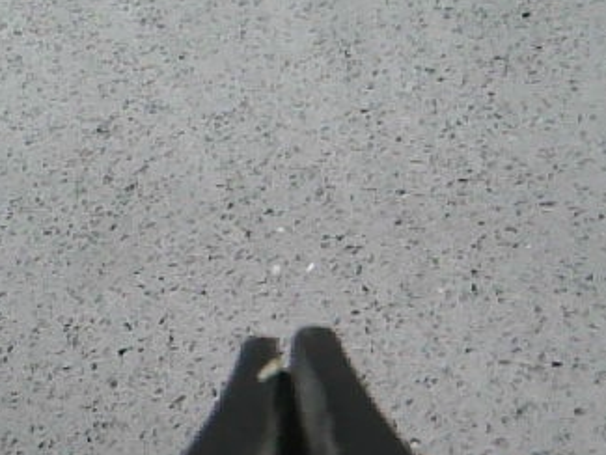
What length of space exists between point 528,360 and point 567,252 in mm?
38

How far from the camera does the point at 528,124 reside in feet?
1.024

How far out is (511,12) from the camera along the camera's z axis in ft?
1.136

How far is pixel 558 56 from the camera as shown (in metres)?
0.327

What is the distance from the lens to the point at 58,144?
358mm

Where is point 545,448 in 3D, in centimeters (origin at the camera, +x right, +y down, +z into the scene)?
(6.3, 5.7, 24.6)

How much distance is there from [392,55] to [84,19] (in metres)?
0.146

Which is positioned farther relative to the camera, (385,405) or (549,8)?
(549,8)

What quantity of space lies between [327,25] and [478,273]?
0.134 meters

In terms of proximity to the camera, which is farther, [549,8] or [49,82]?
[49,82]

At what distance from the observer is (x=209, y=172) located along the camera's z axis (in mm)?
331

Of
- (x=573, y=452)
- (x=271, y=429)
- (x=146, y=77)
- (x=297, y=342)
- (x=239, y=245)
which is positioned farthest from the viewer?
(x=146, y=77)

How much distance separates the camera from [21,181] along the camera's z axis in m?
0.350

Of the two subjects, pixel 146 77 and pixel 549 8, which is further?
pixel 146 77

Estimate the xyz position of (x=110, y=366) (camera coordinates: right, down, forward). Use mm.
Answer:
(-60, 43, 291)

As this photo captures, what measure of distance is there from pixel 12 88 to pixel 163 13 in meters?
0.072

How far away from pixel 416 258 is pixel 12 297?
138 millimetres

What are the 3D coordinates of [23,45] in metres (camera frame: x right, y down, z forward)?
(-0.124, -0.081, 0.402)

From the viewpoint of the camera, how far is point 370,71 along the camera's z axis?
34.4 cm

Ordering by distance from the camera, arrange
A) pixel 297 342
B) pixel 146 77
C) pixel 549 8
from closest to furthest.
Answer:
pixel 297 342
pixel 549 8
pixel 146 77

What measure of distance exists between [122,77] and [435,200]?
148 mm

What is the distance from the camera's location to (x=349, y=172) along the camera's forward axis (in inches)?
12.47

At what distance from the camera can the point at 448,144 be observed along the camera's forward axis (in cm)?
31.4
